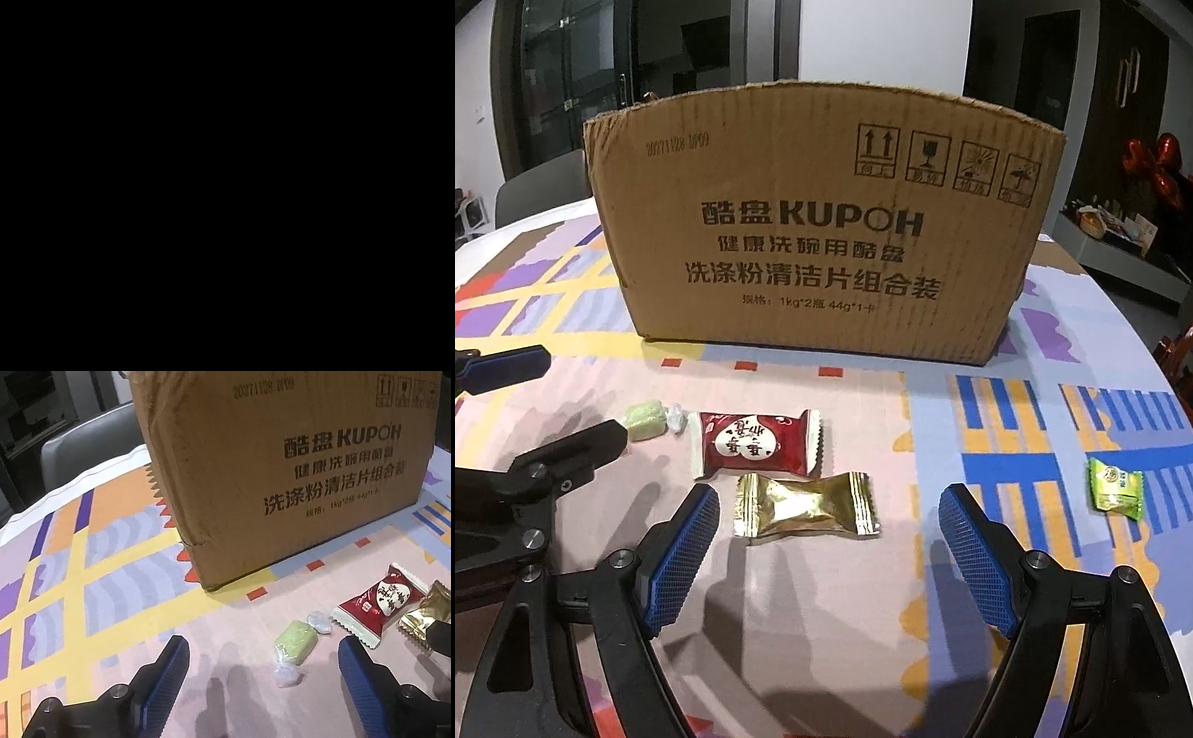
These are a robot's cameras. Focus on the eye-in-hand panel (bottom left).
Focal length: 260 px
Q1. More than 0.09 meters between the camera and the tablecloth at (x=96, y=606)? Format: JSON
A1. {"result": true}

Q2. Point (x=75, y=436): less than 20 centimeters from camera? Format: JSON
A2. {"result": false}

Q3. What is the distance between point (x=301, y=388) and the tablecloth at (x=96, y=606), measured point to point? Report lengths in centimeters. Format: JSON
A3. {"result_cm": 21.7}

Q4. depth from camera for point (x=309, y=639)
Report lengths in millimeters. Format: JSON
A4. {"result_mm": 139}

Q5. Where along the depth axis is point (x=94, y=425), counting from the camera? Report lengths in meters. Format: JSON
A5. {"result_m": 0.506}

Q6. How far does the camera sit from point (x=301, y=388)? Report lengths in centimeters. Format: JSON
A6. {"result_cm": 11.2}

